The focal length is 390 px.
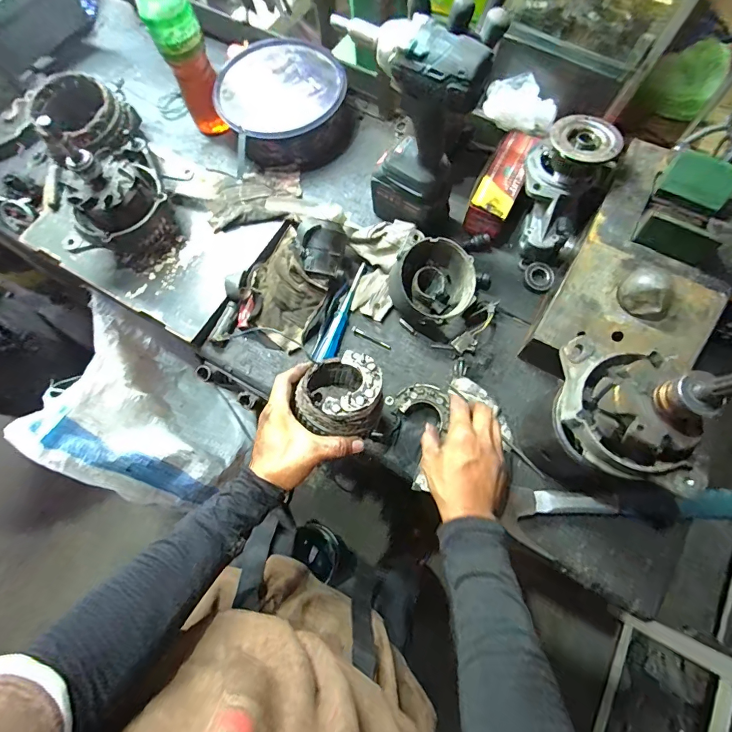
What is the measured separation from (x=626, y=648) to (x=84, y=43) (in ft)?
6.667

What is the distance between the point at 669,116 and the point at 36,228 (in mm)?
1178

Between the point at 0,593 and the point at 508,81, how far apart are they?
79.75 inches

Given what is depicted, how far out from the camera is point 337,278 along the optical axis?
0.595m

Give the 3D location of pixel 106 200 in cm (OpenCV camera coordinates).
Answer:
(-36.0, -23.0, 53.9)

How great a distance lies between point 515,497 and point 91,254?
29.58 inches

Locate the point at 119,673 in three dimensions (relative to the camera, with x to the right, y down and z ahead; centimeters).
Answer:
(-20.3, 25.3, 33.7)

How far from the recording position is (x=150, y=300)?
0.626m

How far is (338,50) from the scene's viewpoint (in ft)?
2.966

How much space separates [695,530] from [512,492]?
1.396 m

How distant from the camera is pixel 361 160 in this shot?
2.359 ft

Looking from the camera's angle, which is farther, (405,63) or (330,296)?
(330,296)

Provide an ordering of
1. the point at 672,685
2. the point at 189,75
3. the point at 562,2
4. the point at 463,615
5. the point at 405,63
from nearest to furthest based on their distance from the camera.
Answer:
the point at 463,615 → the point at 405,63 → the point at 562,2 → the point at 189,75 → the point at 672,685

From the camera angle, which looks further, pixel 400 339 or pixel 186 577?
pixel 400 339

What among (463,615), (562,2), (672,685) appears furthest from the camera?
(672,685)

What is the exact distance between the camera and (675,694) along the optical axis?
39.04 inches

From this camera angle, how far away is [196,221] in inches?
26.26

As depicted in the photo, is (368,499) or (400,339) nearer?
(400,339)

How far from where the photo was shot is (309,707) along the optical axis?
336 mm

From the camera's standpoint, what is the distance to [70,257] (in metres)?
0.649

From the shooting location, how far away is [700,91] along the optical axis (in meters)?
0.693

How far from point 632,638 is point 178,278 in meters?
1.482

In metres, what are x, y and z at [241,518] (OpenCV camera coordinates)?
(-0.132, 0.160, 0.423)
